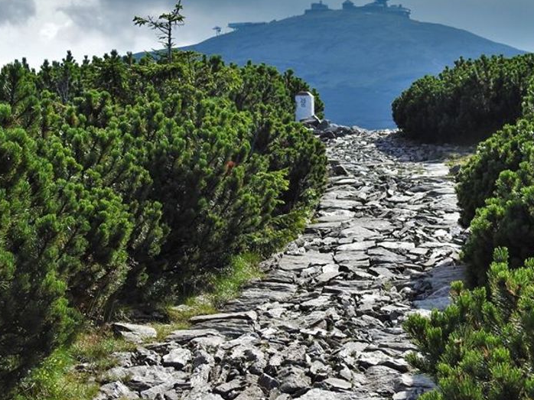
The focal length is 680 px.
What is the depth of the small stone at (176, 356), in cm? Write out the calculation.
Endpoints: (162, 358), (191, 358)
Actual size ≈ 30.0 cm
Size in pixels = 191 - 162 = 29 px
Depth = focal length * actual size / size in pixels = 680 * 30.0 / 29 = 703.4 cm
